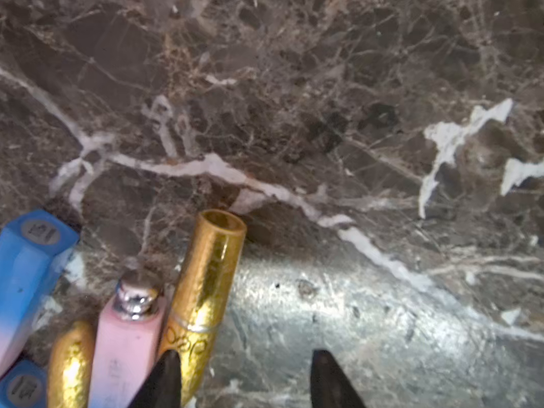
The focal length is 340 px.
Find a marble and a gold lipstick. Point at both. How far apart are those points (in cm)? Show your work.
Marble: pixel (122, 47), depth ~ 11.8 cm
Gold lipstick: pixel (201, 296), depth ~ 11.4 cm
Difference in the image plane ~ 8.3 cm
Depth difference = 11.8 - 11.4 = 0.4 cm
Distance = sqrt(difference in the image plane**2 + depth difference**2) = sqrt(8.3**2 + 0.4**2) = 8.3 cm
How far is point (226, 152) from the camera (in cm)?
12.2
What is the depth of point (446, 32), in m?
0.11
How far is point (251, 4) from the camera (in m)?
0.11
